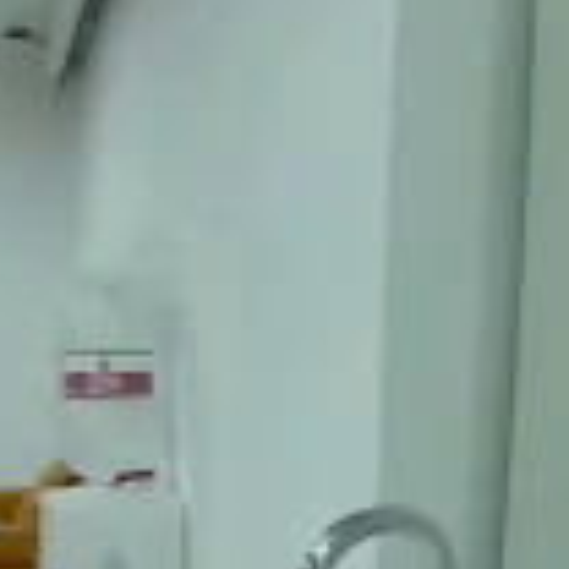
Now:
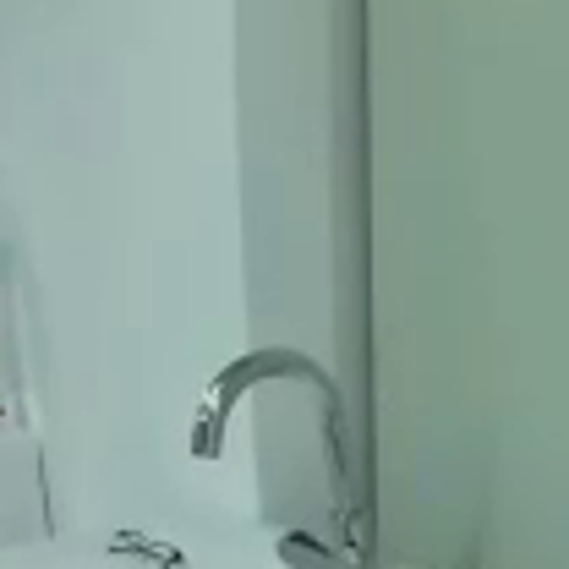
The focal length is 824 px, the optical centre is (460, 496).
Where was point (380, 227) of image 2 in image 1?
[526, 355]
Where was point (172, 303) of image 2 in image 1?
[315, 400]
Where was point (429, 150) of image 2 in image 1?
out of view
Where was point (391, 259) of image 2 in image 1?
[534, 390]
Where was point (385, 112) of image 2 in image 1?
[540, 236]
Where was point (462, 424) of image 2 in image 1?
out of view
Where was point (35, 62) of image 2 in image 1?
[210, 144]
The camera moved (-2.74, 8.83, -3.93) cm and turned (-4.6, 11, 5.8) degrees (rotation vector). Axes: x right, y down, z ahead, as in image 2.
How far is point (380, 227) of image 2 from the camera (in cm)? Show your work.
Same point in image 1: (526, 355)
Lens distortion: too large to triangulate
Estimated depth ≈ 96.6 cm
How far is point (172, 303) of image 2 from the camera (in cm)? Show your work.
Same point in image 1: (315, 400)
Lens distortion: too large to triangulate
Estimated depth ≈ 105.2 cm
